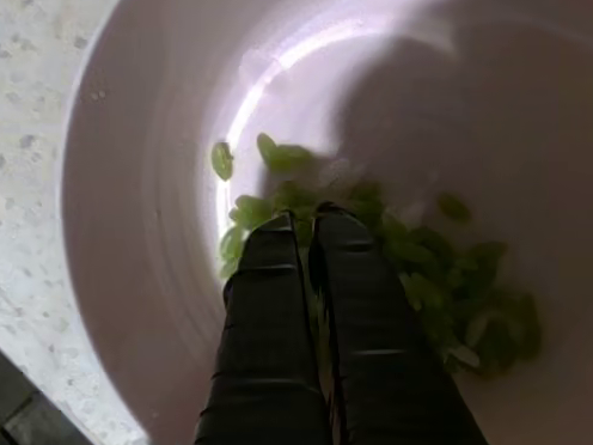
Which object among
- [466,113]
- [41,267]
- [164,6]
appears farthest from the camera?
[41,267]

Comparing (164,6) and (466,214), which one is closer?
(164,6)

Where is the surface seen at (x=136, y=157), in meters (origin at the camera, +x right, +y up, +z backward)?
(-0.029, 0.011, -0.142)

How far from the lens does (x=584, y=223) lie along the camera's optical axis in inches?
5.91

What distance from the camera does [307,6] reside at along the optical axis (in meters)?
0.15

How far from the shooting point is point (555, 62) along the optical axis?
5.77 inches

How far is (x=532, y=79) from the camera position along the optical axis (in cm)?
14.8

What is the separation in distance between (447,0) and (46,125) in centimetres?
9.3

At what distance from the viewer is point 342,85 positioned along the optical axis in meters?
0.16

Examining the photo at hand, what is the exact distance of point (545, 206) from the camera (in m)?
0.15

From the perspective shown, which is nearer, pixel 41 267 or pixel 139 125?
pixel 139 125

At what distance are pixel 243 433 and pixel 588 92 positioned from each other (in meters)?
0.10

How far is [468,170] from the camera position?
15.4 cm

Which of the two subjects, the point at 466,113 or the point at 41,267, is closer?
the point at 466,113

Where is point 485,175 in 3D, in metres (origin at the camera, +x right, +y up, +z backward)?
(0.036, 0.009, -0.153)

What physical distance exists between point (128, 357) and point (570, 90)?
9.5 cm

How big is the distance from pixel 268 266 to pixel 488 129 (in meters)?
0.06

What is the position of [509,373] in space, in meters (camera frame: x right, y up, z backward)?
(0.043, -0.031, -0.157)

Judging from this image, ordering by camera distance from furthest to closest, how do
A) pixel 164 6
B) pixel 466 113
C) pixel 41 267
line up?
pixel 41 267 → pixel 466 113 → pixel 164 6

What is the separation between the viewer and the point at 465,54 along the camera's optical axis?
0.15 meters

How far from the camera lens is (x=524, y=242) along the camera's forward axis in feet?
0.50

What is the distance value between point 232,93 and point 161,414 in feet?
0.21
